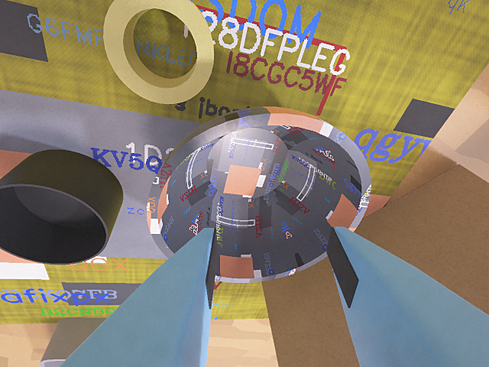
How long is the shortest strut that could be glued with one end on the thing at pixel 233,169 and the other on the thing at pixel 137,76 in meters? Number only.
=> 0.015
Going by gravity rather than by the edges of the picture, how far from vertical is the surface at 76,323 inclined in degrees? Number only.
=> 0
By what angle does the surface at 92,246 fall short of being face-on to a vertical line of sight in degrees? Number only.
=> 89
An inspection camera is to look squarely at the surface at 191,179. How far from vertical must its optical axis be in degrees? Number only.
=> 56
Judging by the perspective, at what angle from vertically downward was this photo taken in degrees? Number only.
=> 37
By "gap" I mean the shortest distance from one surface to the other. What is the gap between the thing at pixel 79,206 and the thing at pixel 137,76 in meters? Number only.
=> 0.061
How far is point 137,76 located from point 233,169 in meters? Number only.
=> 0.082
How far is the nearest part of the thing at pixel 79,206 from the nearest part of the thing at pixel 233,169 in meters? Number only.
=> 0.034
